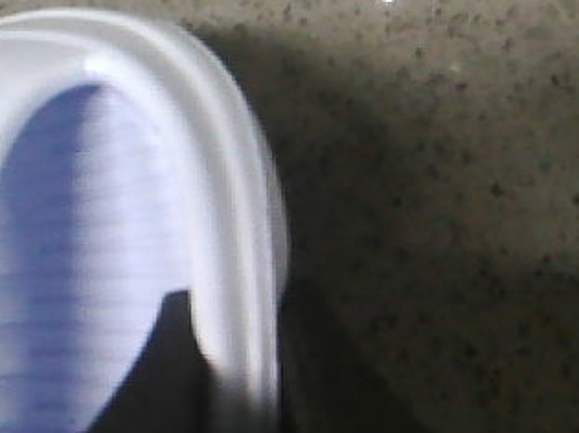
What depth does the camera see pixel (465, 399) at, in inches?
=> 6.4 inches or so.
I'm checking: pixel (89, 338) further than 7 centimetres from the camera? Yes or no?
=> yes
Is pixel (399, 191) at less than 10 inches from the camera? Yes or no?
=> yes
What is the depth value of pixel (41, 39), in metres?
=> 0.144 metres or so.
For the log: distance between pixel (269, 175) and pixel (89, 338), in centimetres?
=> Straight line: 5.4 centimetres.
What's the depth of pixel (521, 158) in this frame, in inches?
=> Close to 6.5 inches.
